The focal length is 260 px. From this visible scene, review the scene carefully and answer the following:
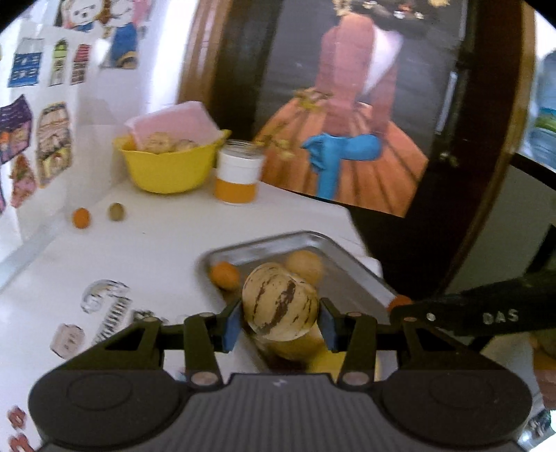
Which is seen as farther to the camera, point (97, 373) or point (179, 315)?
point (179, 315)

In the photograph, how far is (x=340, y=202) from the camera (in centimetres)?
86.3

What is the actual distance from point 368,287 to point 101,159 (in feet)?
1.566

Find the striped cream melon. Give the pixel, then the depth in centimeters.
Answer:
[280,302], 12.8 centimeters

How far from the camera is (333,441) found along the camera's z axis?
38mm

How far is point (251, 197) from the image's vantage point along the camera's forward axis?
0.471 meters

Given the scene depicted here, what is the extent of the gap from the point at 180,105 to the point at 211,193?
0.624ft

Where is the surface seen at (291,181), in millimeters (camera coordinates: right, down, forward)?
(39, -193, 822)

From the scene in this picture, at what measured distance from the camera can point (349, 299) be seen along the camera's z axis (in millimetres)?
301

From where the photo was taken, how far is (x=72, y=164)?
0.274m

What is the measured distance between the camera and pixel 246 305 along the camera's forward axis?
136mm

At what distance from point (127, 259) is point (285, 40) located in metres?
0.707

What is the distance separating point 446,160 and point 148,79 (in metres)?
0.947

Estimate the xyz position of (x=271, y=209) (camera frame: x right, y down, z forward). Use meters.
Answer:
(-0.015, -0.060, 0.483)

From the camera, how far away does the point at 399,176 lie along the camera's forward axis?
0.805 m

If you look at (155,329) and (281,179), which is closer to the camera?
(155,329)

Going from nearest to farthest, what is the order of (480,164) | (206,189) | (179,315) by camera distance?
(179,315), (206,189), (480,164)

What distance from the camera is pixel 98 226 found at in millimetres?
315
